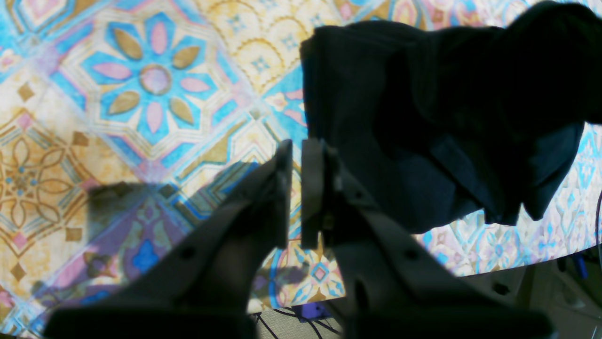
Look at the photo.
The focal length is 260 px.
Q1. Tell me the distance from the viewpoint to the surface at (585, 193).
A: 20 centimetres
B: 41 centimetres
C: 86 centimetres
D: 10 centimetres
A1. B

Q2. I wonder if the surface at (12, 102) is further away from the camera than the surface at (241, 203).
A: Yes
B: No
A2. A

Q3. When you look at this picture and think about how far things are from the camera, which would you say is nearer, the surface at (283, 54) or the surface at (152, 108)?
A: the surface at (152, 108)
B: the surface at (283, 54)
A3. A

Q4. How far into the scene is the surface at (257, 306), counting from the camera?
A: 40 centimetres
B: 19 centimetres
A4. B

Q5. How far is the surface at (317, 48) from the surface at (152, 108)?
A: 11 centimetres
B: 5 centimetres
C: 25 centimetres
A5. A

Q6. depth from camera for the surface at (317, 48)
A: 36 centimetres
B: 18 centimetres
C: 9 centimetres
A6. B

